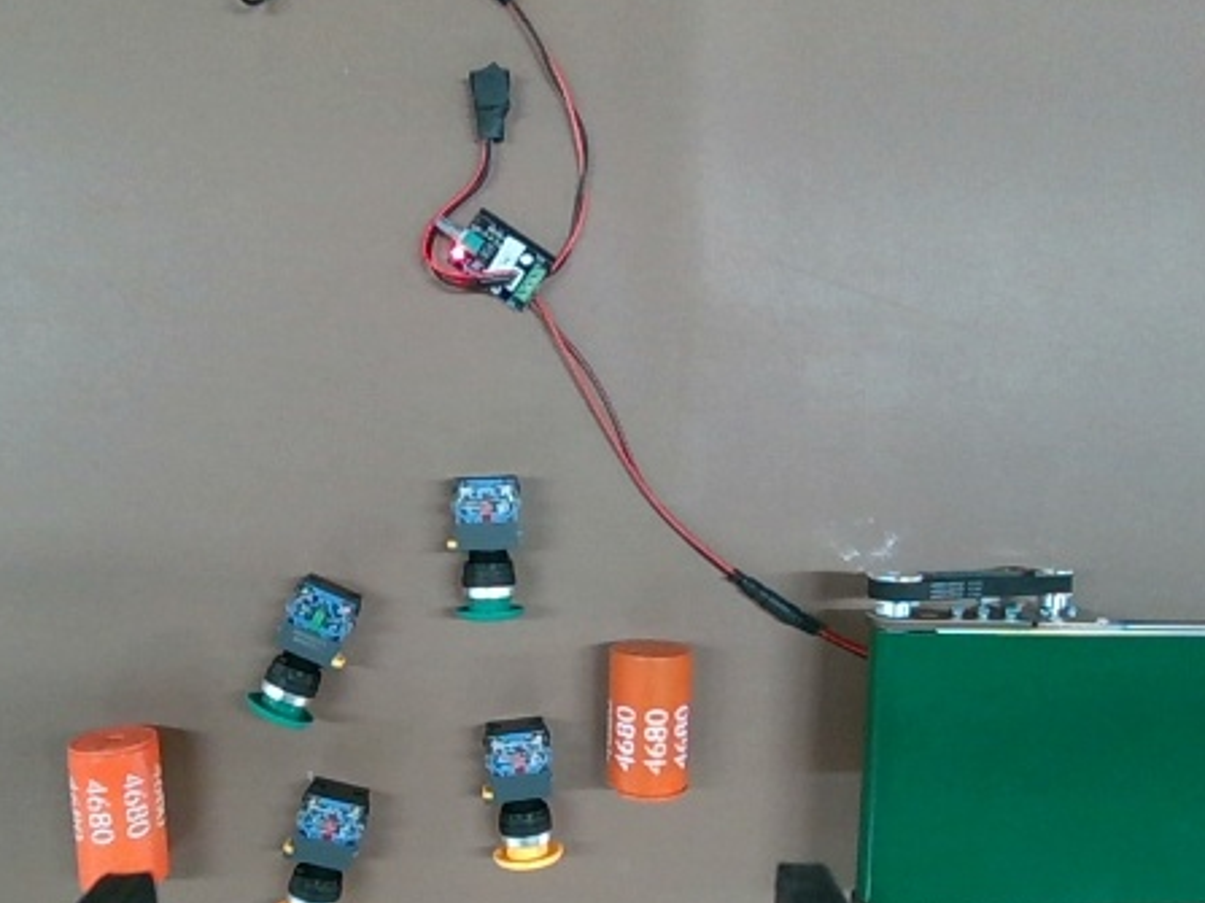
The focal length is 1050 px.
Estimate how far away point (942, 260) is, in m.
0.58
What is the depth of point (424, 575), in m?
0.59
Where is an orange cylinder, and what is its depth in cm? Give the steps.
Pixel: (114, 761)
Opposite edges: (74, 812), (162, 802)
Size in pixels = √((162 − 74)² + (812 − 802)²) = 89 px
Real size ≈ 4.4 cm
Distance = focal length × real size / size in pixels = 1050 × 4.4 / 89 = 51.9 cm
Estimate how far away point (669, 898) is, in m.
0.61
